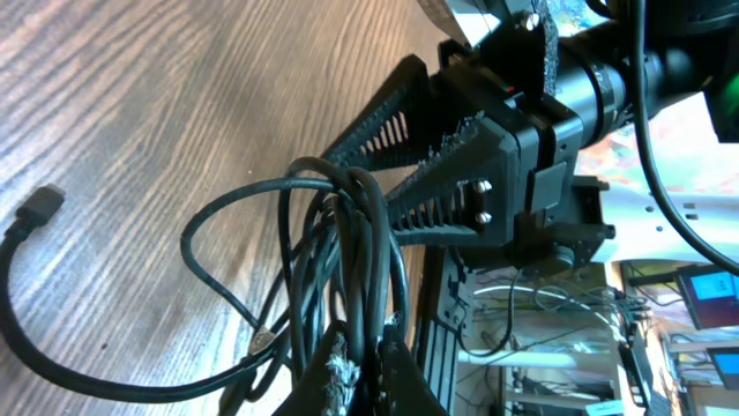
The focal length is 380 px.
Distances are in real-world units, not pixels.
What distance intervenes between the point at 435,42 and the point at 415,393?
57.7 cm

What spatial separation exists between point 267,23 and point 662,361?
2115 mm

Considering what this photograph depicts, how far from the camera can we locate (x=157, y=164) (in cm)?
22.9

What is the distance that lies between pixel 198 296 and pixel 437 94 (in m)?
0.19

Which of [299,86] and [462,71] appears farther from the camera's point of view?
[299,86]

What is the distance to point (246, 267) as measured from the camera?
26.1 cm

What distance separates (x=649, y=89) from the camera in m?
0.18

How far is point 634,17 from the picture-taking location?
16.7 cm

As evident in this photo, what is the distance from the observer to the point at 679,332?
1799 millimetres

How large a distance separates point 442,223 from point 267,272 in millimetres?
148

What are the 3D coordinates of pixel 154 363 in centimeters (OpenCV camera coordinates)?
(-12.0, 8.6, 20.7)

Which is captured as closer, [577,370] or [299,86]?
[299,86]

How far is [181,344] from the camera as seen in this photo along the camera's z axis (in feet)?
0.72

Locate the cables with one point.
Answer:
(345, 250)

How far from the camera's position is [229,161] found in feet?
0.87

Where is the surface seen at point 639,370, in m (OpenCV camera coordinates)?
(0.806, 0.485, 1.113)

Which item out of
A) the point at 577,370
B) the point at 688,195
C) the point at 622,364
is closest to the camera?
the point at 688,195

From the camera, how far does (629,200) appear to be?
0.33 meters
